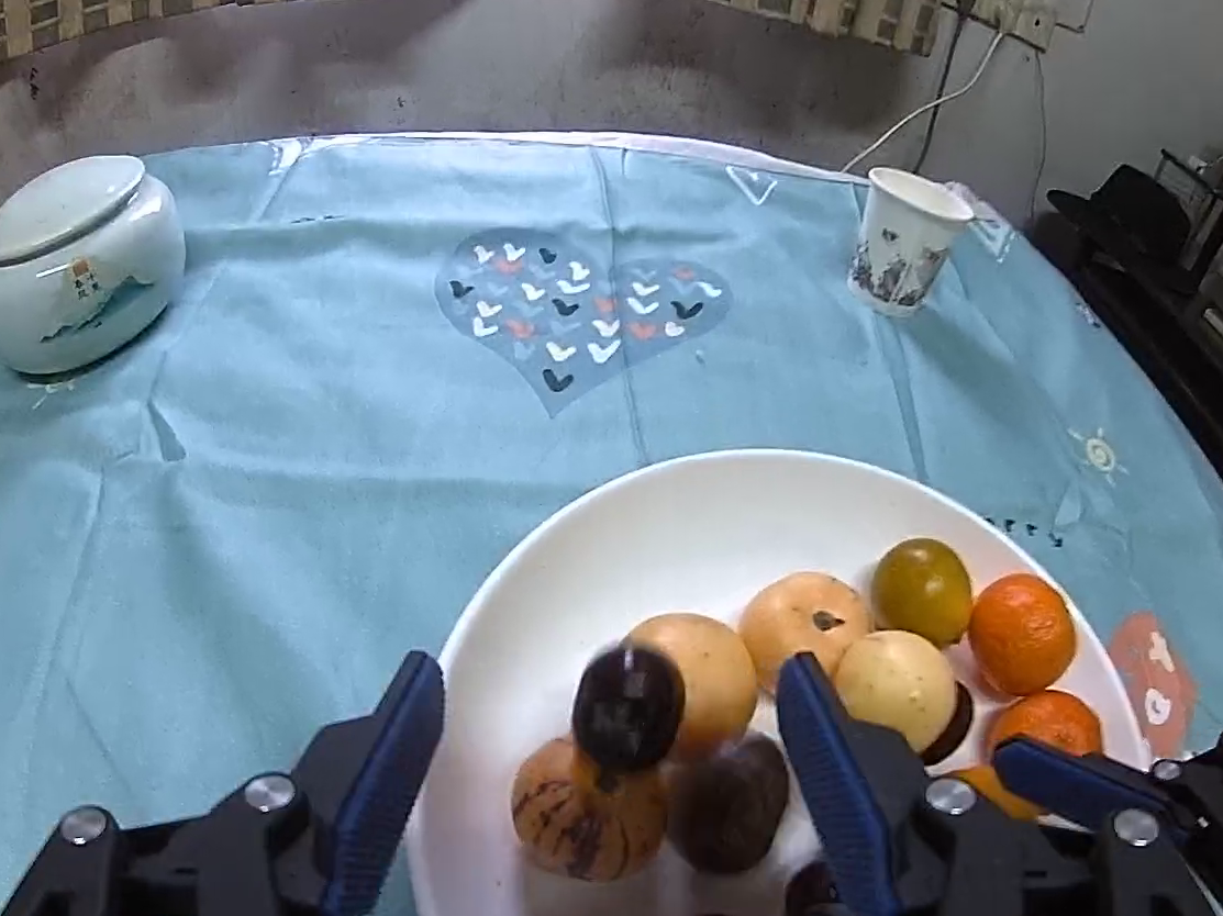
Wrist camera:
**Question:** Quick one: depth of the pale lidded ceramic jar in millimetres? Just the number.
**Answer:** 241

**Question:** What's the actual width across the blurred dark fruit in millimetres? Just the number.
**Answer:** 29

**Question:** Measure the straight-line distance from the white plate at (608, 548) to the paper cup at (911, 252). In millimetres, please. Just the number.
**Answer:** 289

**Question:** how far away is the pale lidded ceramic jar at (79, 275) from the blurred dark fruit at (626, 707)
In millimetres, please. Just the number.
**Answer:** 317

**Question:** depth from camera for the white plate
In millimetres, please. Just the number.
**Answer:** 224

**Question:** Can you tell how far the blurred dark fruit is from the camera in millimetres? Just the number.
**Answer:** 148

